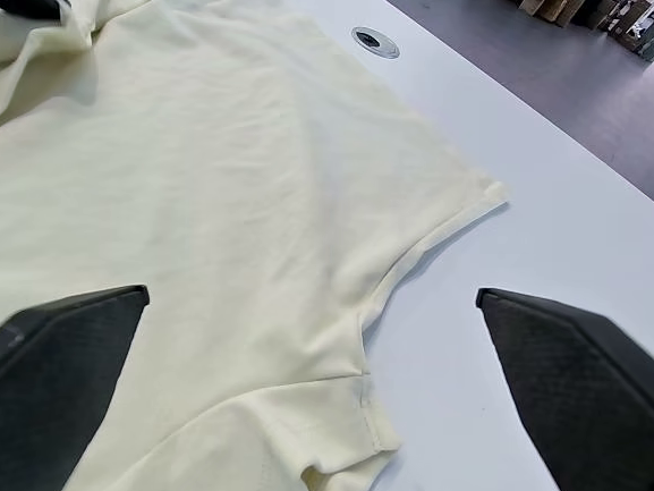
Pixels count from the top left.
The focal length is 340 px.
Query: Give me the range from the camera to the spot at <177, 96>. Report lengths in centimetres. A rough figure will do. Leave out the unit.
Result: 24
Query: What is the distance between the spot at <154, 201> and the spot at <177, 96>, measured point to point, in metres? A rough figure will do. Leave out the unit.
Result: 0.10
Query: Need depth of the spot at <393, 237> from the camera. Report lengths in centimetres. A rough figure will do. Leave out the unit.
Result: 22
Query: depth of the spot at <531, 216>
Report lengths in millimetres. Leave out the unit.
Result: 304
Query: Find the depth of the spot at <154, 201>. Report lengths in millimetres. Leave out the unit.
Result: 181
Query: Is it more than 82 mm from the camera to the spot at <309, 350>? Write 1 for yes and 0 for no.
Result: 1
